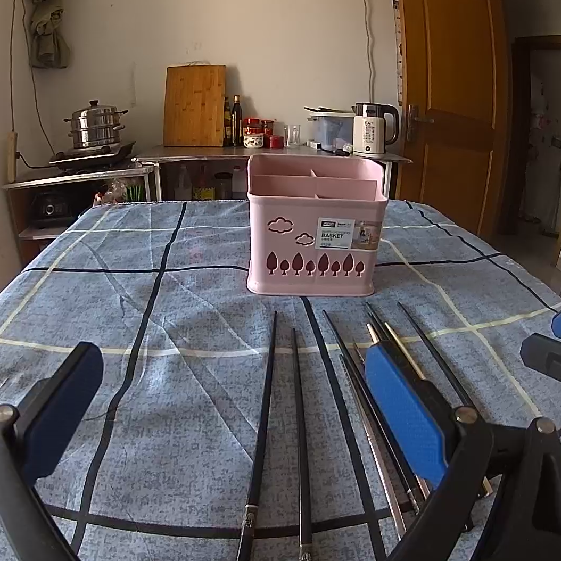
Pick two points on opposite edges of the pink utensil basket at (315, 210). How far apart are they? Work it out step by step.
Actual span ≈ 13.8 cm
Edge pixels: (250, 224), (381, 227)
Span in pixels = √((381 − 250)² + (227 − 224)²) = 131 px
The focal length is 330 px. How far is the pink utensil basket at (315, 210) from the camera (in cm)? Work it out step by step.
Distance = focal length × actual span ÷ span in pixels = 330 × 13.8 ÷ 131 = 34.8 cm
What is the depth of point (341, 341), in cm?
27.0
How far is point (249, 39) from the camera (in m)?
1.460
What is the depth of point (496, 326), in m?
0.263
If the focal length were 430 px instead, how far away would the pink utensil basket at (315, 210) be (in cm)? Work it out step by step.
Distance = focal length × actual span ÷ span in pixels = 430 × 13.8 ÷ 131 = 45.3 cm
